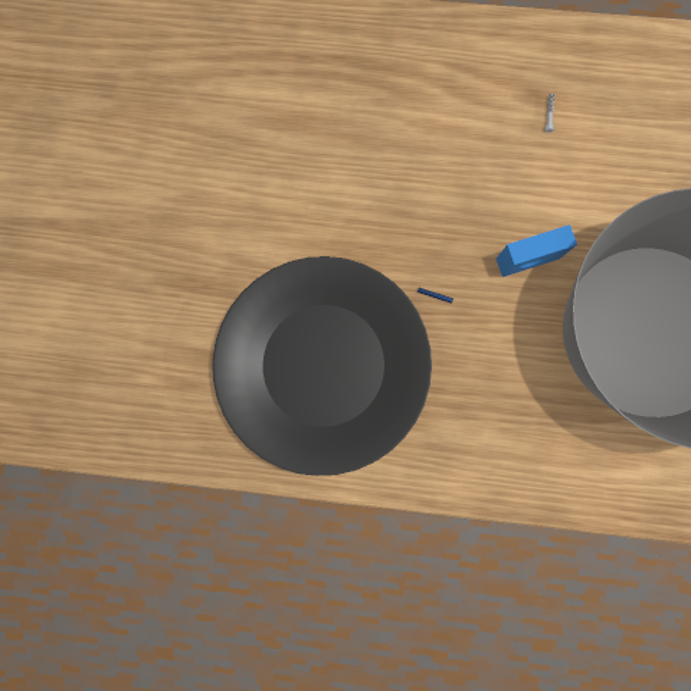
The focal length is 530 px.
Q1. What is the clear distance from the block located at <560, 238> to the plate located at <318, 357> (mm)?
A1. Roughly 97 millimeters

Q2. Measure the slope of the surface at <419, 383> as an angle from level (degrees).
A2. Roughly 23 deg

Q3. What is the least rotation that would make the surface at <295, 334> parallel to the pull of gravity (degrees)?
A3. Roughly 90 deg

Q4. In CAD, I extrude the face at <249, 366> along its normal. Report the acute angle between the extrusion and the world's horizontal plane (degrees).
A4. Roughly 69 deg

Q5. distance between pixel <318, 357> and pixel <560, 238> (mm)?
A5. Roughly 262 millimeters

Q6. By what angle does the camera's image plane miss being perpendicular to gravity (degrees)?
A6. Roughly 7 deg

